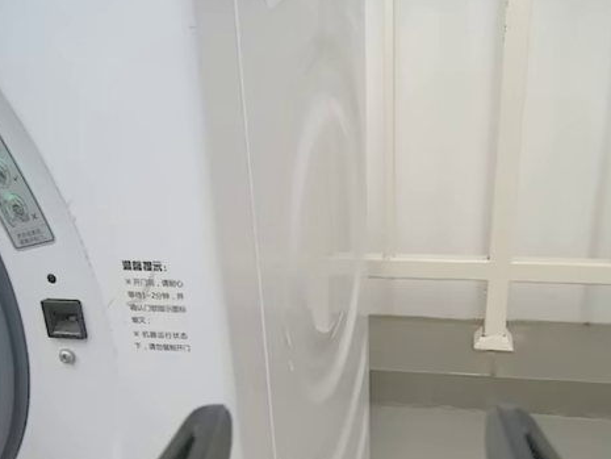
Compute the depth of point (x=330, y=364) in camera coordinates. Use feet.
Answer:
Roughly 1.8ft
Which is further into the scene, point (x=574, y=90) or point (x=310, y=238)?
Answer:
Point (x=574, y=90)
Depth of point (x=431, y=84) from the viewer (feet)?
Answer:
Roughly 4.3ft
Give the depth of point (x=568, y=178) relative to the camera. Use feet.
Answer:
Roughly 4.3ft
